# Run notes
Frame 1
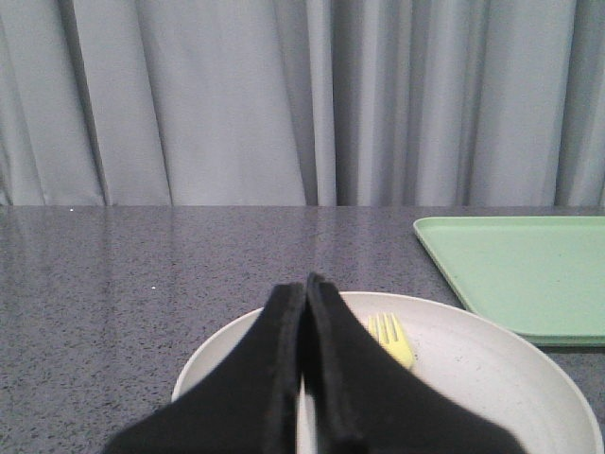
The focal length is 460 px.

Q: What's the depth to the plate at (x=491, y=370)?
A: I'd say 28.0 cm.
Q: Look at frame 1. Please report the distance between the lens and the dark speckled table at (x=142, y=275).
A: Looks like 43.6 cm.
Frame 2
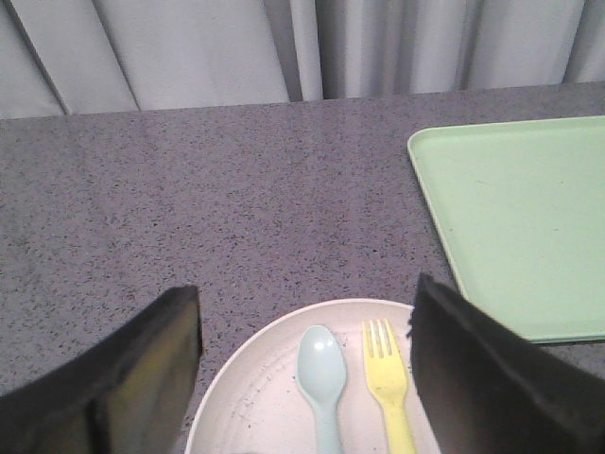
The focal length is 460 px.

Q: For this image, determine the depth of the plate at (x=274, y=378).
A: Maybe 31.1 cm.
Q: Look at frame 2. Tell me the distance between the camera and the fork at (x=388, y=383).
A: Maybe 29.8 cm.
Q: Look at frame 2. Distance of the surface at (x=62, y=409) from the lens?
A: Maybe 6.3 cm.
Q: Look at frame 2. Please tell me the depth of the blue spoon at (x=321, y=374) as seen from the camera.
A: Around 30.4 cm.
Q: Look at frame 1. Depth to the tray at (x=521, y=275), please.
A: Around 42.3 cm.
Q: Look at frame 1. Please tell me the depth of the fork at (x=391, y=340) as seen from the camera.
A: Maybe 31.0 cm.
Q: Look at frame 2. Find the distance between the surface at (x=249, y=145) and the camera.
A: Maybe 52.9 cm.
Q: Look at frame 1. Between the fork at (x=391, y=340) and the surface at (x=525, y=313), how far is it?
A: Roughly 12.1 cm.
